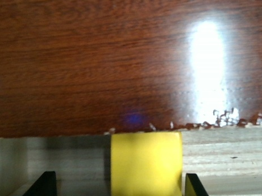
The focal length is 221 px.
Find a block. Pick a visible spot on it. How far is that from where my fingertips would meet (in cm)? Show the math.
Where the fingertips would meet: pixel (122, 178), depth ≈ 16.4 cm
Block: pixel (146, 166), depth ≈ 15.5 cm
Ahead = object depth − fingertip depth = 15.5 − 16.4 = -0.9 cm
Right of the fingertips ≈ 1.7 cm
Down from the fingertips ≈ -1.2 cm
Total distance = √(ahead² + right² + down²) = √((-0.9)² + 1.7² + (-1.2)²) = 2.3 cm
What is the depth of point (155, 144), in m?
0.16
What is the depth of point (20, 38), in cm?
11.8
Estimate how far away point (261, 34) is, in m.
0.11
